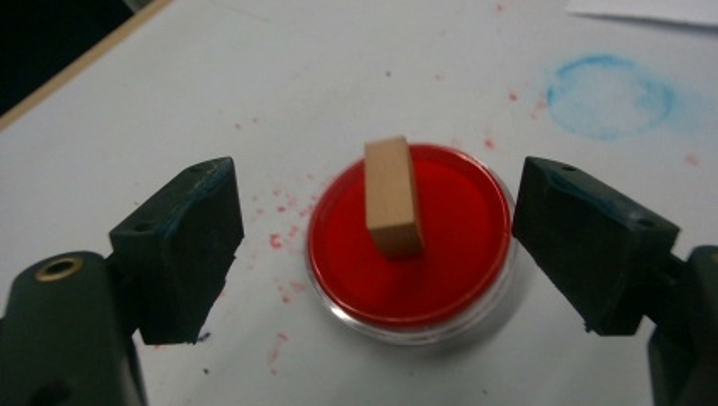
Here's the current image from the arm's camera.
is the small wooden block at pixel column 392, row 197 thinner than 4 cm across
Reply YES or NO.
YES
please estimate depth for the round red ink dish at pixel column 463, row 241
12.7 cm.
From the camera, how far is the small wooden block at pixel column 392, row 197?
Depth: 11.5 cm.
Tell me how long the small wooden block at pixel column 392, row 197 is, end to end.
It's about 4.0 cm long.
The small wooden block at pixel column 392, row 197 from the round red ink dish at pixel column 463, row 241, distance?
approx 3.2 cm
